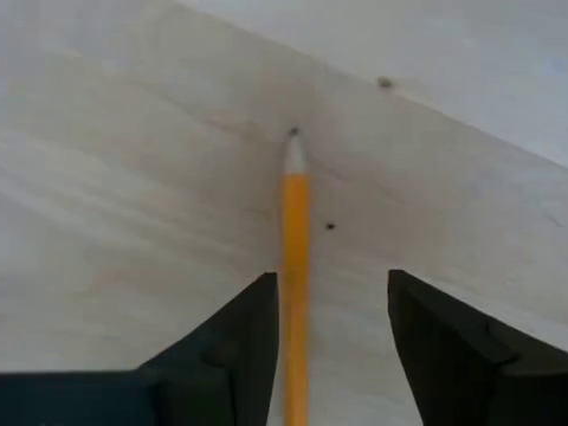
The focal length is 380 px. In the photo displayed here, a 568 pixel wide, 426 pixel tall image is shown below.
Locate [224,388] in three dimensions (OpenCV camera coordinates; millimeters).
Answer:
(-9, 25, 55)

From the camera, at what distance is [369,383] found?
0.435 ft

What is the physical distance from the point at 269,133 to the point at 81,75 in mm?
55

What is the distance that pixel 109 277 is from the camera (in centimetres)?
12.2

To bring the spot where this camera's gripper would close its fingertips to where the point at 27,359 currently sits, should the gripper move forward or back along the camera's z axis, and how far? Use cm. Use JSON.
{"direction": "forward", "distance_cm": 2.0}

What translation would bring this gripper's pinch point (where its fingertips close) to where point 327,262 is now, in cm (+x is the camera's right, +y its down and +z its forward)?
(0.1, -0.5, 1.2)

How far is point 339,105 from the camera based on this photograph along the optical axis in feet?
0.362

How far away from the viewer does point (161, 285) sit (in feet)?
0.404

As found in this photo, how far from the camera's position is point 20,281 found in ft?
0.402

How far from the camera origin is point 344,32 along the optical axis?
4.16 inches

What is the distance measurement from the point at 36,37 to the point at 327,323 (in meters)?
0.120

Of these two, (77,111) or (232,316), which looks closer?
(232,316)

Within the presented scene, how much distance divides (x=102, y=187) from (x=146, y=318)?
0.044 metres

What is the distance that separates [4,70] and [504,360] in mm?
137

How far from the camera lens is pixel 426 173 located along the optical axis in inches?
4.53

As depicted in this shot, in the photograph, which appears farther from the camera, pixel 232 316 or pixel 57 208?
pixel 57 208

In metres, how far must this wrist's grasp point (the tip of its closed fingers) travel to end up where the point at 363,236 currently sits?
0.021

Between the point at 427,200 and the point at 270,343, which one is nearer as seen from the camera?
the point at 270,343

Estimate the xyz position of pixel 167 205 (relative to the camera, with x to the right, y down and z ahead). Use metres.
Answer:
(-0.035, -0.002, 0.117)

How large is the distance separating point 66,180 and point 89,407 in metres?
0.096

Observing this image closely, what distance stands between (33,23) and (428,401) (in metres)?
0.137

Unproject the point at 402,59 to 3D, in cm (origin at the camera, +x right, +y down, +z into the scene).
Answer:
(3.4, -4.3, 10.7)

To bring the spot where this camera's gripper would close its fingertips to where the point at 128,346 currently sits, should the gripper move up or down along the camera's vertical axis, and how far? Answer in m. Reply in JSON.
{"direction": "down", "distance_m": 0.024}

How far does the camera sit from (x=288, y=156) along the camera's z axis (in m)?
0.114

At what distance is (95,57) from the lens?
10.7 centimetres
